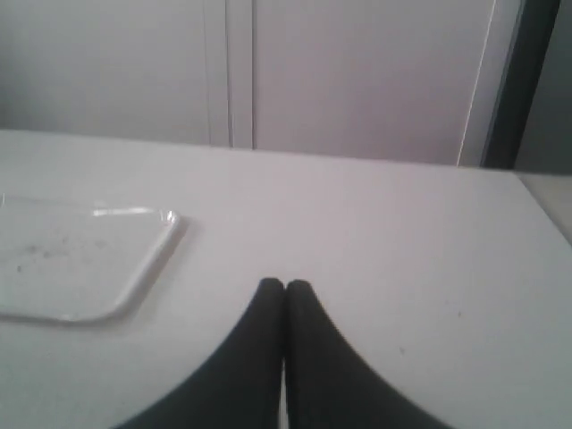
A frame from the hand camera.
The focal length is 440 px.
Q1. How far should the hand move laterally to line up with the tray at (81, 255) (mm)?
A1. Left: 209 mm

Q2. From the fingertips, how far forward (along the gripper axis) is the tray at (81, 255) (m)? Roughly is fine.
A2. ~0.32 m

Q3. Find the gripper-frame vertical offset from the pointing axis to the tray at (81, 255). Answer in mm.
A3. Down: 149 mm

